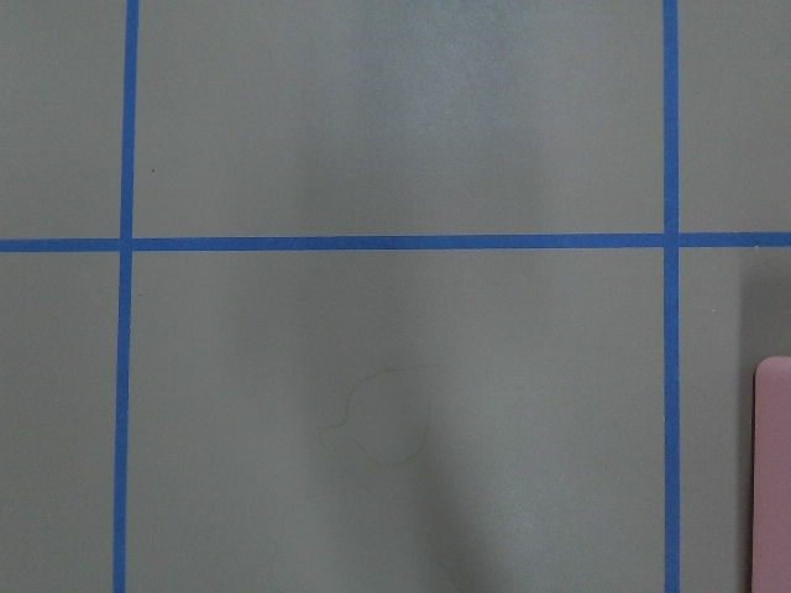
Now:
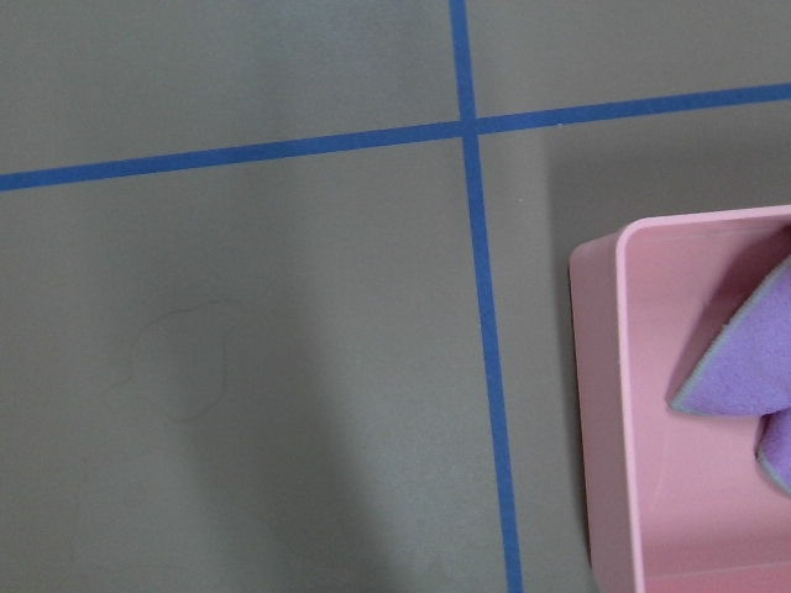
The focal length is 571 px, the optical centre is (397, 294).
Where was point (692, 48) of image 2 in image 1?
out of view
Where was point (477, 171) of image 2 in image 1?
[675, 279]
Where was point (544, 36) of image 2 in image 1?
[749, 166]
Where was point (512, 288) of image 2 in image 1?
[698, 388]
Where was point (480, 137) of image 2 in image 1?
[681, 250]
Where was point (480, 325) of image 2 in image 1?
[663, 419]
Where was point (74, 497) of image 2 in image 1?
[281, 520]
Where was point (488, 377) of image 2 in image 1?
[667, 468]
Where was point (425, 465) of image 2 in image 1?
[598, 541]
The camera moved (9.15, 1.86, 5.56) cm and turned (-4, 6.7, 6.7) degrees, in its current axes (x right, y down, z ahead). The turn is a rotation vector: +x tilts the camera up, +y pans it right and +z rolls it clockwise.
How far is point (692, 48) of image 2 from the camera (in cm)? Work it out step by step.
Same point in image 1: out of view, so can't triangulate
Depth by eye ≈ 35.5 cm
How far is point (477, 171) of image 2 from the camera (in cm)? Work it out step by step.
Same point in image 1: (675, 279)
Lens distortion: small
Without the rotation = (675, 279) rotated by (4, -6.7, -6.7) degrees = (592, 213)
Parallax in x = 592 − 477 = 115 px
Pixels from centre = 592 − 397 = 195 px
Depth = (focal length × move right − pixels from centre × move ahead) ÷ parallax = (571 × 9.15 − 195 × 5.56) ÷ 115 = (5224.65 − 1084.2) ÷ 115 = 4140.45 ÷ 115 = 36.0 cm
